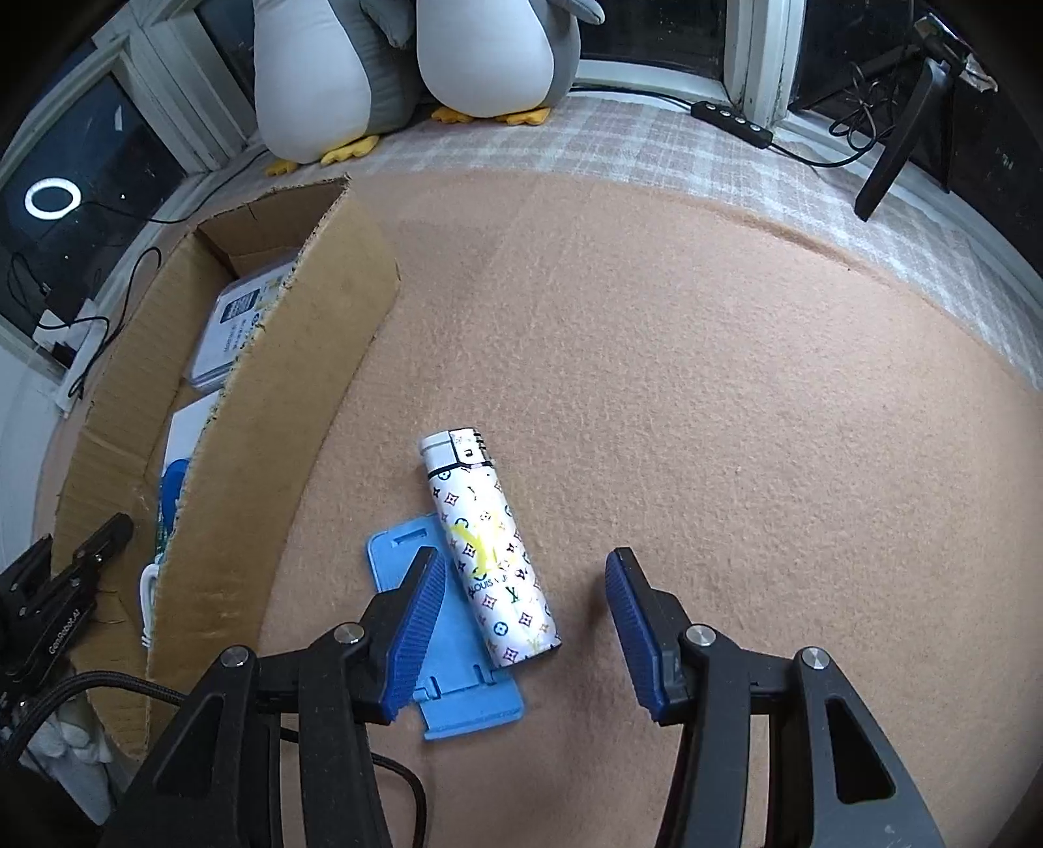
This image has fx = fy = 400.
teleop here, will the patterned lighter at [494, 569] fit between the pads at 10 mm open?
[A] Yes
[B] No

B

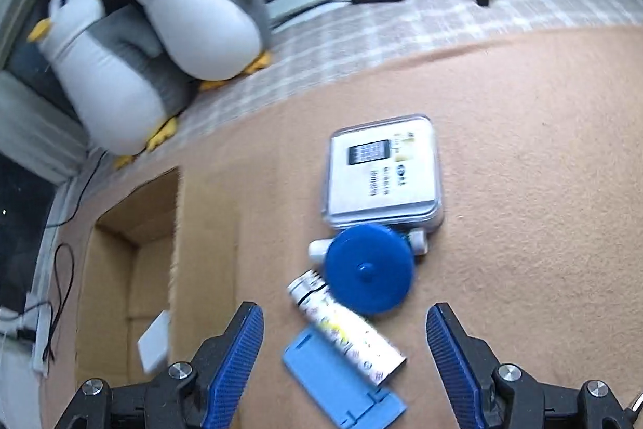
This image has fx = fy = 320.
teleop here, will the round blue tape measure at [369, 263] fit between the pads at 100 mm open?
[A] Yes
[B] No

A

